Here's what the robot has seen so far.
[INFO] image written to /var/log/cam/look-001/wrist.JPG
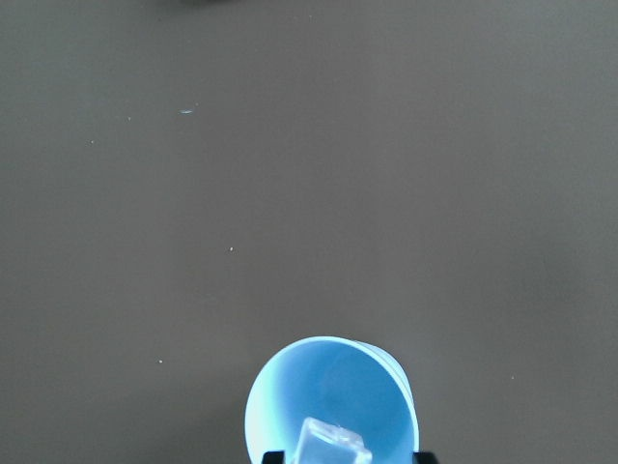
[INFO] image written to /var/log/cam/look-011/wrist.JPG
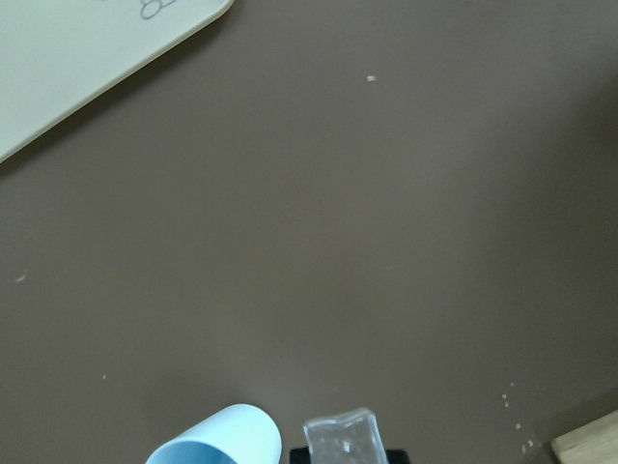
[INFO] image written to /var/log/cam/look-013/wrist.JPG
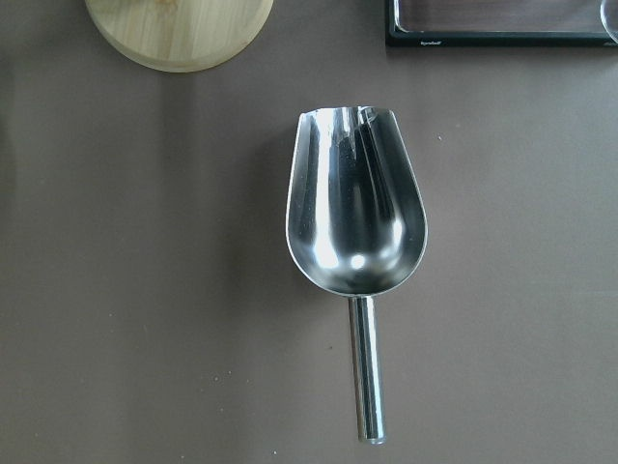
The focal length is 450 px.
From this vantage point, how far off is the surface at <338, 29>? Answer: It's roughly 351 mm from the lens.
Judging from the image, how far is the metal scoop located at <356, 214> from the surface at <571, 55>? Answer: Straight line: 216 mm.
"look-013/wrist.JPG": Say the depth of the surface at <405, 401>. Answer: 342 mm, roughly.
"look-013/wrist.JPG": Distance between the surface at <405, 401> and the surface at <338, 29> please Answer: About 293 mm apart.
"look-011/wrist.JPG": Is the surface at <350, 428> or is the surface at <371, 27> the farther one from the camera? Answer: The surface at <371, 27> sits farther back.
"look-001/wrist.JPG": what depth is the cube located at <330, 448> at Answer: Around 159 mm.
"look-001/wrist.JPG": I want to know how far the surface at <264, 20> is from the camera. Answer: Depth: 327 mm.
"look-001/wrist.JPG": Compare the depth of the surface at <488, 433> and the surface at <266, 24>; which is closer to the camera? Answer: the surface at <488, 433>
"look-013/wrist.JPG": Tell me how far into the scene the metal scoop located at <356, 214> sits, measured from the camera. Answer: Its depth is about 323 mm.
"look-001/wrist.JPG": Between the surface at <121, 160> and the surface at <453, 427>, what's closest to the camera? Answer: The surface at <453, 427>, by the look of it.
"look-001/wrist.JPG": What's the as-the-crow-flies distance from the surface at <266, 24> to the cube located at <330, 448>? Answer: roughly 285 mm
